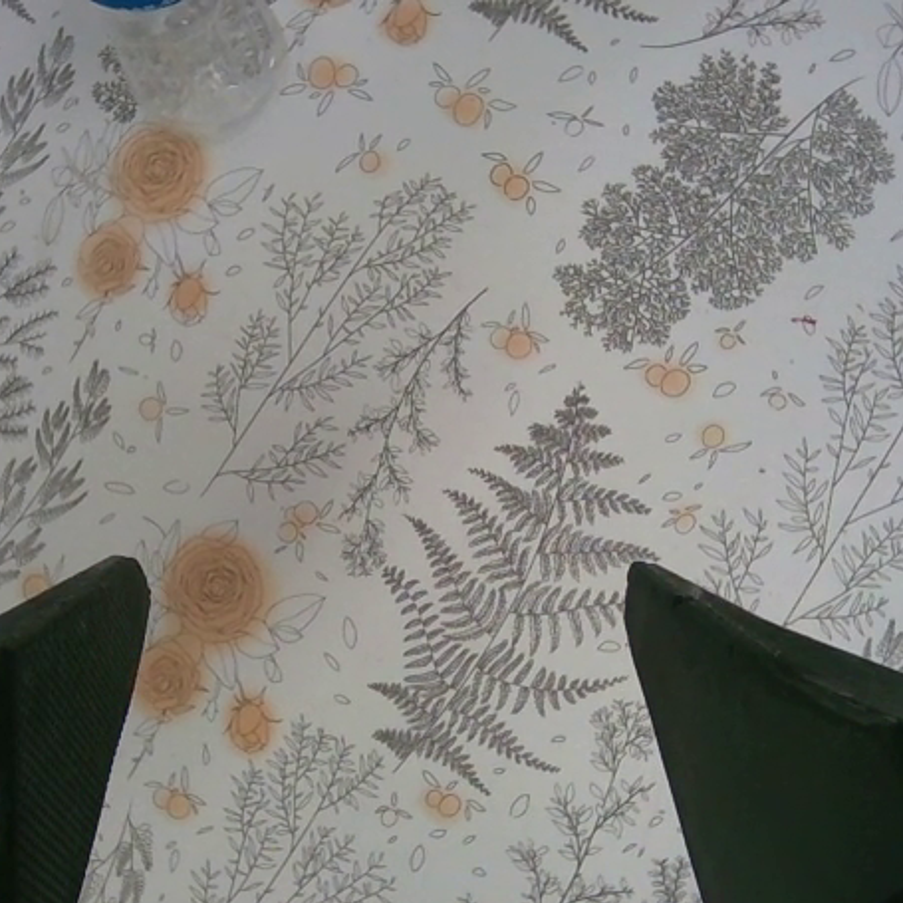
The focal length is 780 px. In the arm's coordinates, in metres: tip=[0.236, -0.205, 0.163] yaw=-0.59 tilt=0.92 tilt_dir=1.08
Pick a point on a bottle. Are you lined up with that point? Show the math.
Bottle: at (199, 60)
Where the gripper would land if lowered vertically: (438, 545)
Offset right in the picture ≈ -0.097 m
Offset up in the picture ≈ 0.199 m
Picture right, in the arm's axes = (cos(yaw), sin(yaw)) = (cos(-0.59), sin(-0.59)) = (0.831, -0.556)
Picture up, in the arm's axes = (-sin(yaw), cos(yaw)) = (0.556, 0.831)
Move = offset right · picture right + offset up · picture up = -0.097 · (0.831, -0.556) + 0.199 · (0.556, 0.831) = (0.030, 0.219) m
Goal = tip + move = (0.236, -0.205) + (0.030, 0.219) = (0.266, 0.014) m
Distance to move = √(0.030² + 0.219²) = 0.221 m
Lined up (within 0.02 m)? 0.221 ≥ 0.02, so no
